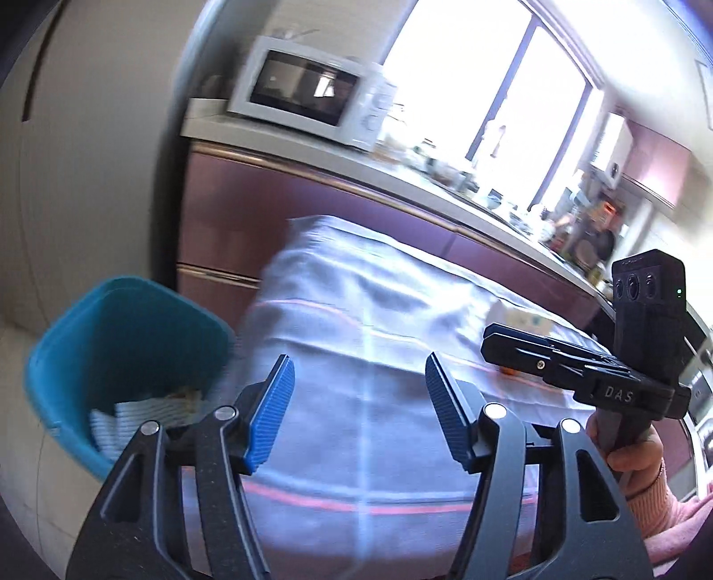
- In this picture, how far from the camera is the spot at 379,263?
- 14.0 in.
- depth from camera for the spot at 159,209
- 18.6 in.
- how far away is the spot at 493,96 from the camera in this shot
- 42.9 in.
- Can you tell how far the spot at 319,463 is from the camera?
- 5.2 in.
- Measured from the camera, is the spot at 297,464 farther than the spot at 130,279? (yes/no)
- No.
